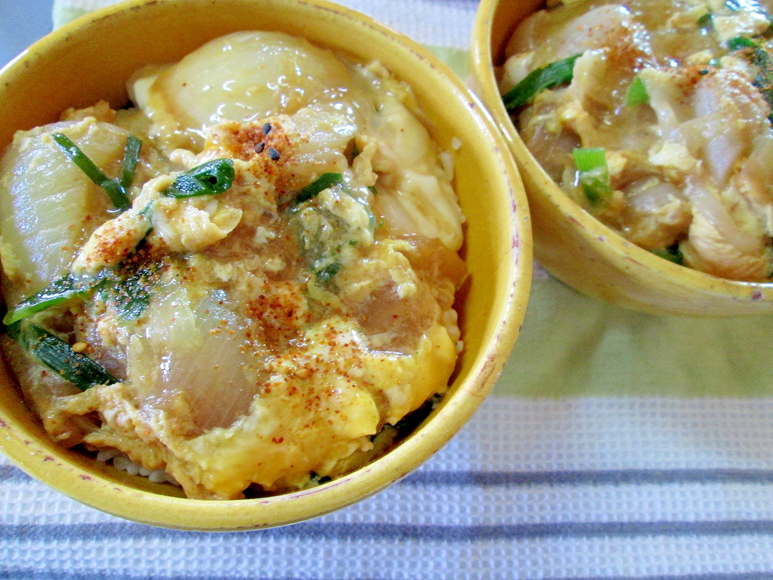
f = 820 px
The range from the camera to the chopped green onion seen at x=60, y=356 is 0.21m.
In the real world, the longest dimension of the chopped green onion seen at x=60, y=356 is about 0.03m.
